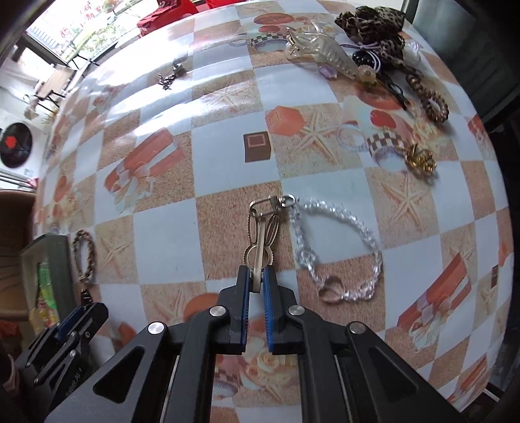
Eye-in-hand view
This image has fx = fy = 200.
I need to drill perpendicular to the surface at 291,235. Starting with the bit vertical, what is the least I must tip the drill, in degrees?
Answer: 0°
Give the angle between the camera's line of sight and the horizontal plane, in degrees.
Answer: 78°
